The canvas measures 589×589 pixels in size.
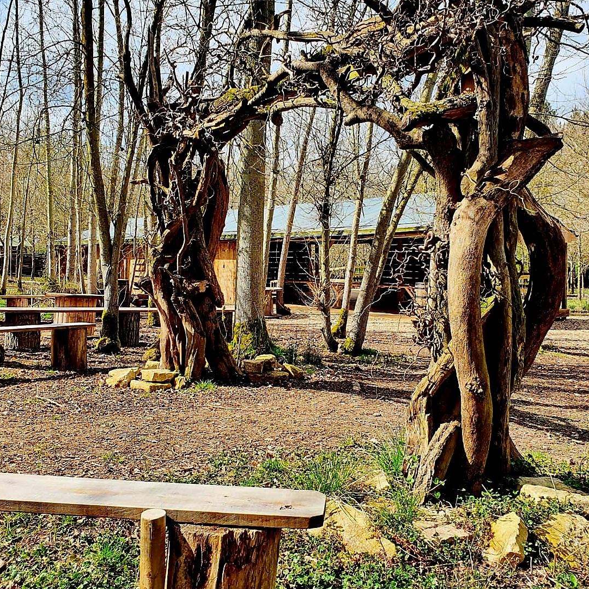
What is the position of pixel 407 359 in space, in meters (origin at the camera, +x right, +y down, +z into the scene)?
(2.06, 1.19, 9.75)

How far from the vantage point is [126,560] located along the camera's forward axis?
8.97 ft

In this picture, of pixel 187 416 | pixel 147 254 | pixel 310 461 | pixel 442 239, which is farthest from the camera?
pixel 147 254

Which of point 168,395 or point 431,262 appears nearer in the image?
point 431,262

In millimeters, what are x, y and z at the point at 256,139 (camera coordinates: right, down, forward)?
(-605, -2501, 8532)

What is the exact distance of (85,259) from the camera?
26.0 m

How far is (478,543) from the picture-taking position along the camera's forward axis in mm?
2943

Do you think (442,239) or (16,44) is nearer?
(442,239)

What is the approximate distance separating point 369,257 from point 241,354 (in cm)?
316

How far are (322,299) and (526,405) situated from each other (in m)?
3.82

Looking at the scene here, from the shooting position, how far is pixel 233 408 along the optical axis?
5983 millimetres

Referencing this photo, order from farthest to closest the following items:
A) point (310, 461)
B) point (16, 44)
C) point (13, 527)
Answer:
point (16, 44) → point (310, 461) → point (13, 527)

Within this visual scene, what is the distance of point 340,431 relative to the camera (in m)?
5.24

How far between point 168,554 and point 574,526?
2.34 metres

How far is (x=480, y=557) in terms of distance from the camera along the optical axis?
287cm

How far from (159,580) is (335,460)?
2.52 m

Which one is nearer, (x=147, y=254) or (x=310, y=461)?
(x=310, y=461)

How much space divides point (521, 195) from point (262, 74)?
388 centimetres

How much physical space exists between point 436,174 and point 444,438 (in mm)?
1768

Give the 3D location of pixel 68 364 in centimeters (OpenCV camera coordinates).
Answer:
(-318, 99, 750)

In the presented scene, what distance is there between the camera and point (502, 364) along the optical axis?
137 inches

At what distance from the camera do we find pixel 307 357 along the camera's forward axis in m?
8.79

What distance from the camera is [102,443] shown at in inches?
182
